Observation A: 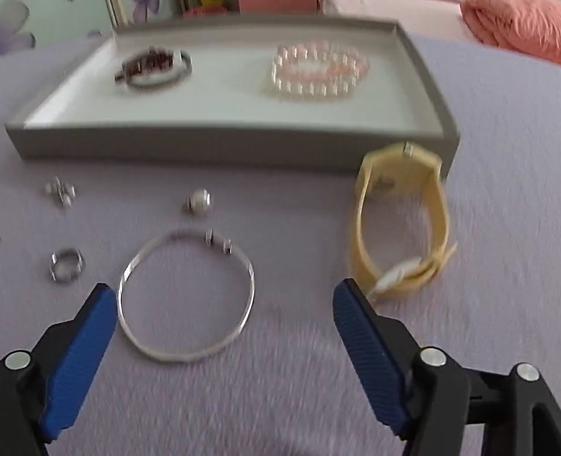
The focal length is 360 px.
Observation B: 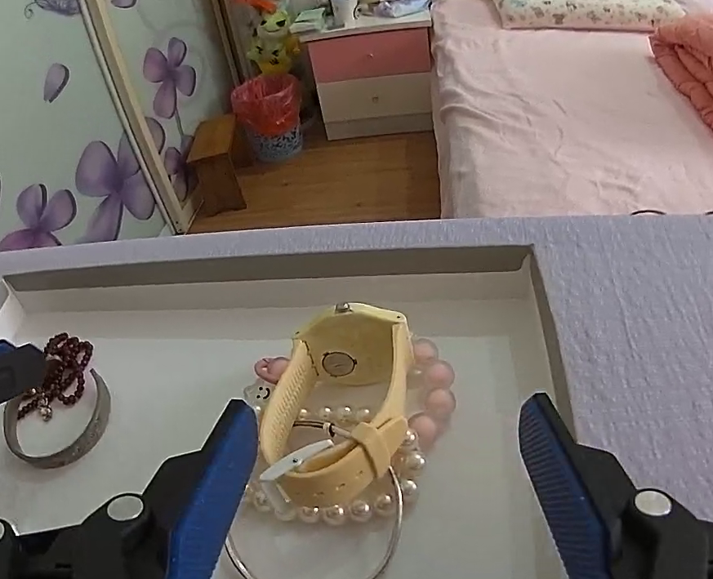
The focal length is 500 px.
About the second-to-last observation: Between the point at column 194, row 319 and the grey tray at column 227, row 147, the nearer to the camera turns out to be the point at column 194, row 319.
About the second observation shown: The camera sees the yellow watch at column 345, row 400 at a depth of 20.0 cm.
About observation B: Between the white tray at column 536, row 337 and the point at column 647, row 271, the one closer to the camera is the white tray at column 536, row 337.
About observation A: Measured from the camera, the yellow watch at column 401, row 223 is 19.5 cm away.
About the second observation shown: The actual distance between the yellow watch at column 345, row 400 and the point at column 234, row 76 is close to 216.3 cm.
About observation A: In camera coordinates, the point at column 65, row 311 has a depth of 15.8 cm.
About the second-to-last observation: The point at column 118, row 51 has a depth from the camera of 34.8 cm.
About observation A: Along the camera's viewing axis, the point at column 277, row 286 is 17.2 cm out.
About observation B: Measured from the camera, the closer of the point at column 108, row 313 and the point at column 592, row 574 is the point at column 592, row 574.
